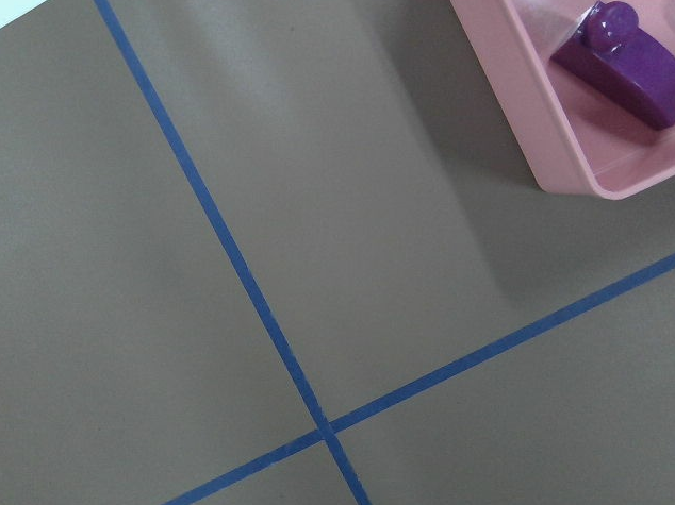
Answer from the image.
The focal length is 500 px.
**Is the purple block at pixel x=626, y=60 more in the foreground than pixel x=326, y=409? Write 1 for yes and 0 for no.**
1

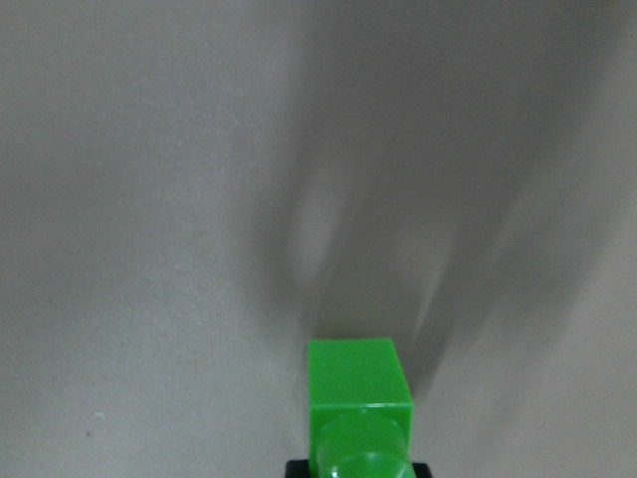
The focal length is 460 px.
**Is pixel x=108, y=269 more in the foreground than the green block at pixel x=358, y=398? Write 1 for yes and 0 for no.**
0

